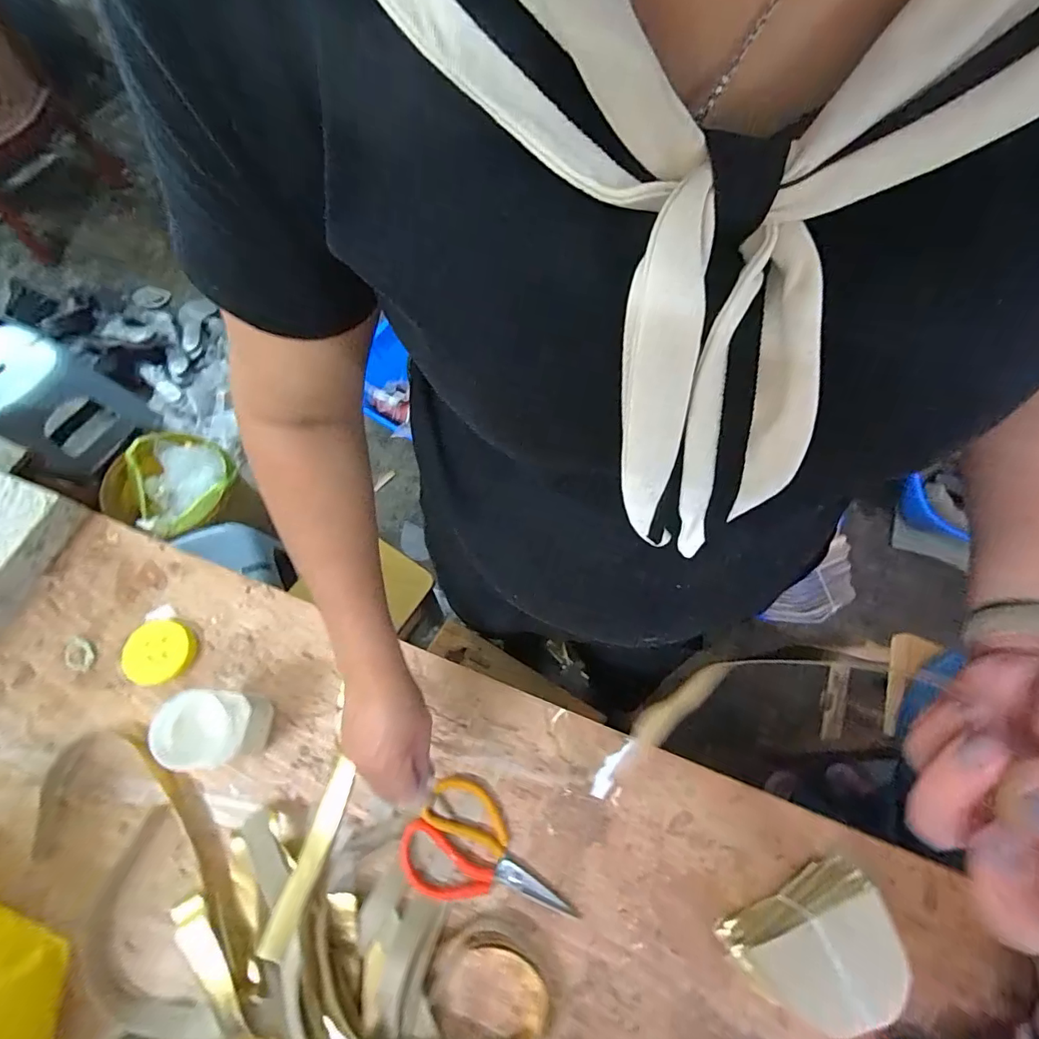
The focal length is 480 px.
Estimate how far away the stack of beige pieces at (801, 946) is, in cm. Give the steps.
Endpoints: (784, 882), (884, 1028)
True size ≈ 17.0 cm
Size in pixels = √((884 − 784)² + (1028 − 882)²) = 177 px
Depth = focal length × true size / size in pixels = 480 × 17.0 / 177 = 46.1 cm
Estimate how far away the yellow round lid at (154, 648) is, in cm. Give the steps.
Endpoints: (120, 651), (198, 651)
True size ≈ 9.0 cm
Size in pixels = 198 − 120 = 78 px
Depth = focal length × true size / size in pixels = 480 × 9.0 / 78 = 55.4 cm
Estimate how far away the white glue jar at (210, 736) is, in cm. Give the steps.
Endpoints: (147, 731), (271, 731)
True size ≈ 12.8 cm
Size in pixels = 271 − 147 = 124 px
Depth = focal length × true size / size in pixels = 480 × 12.8 / 124 = 49.5 cm
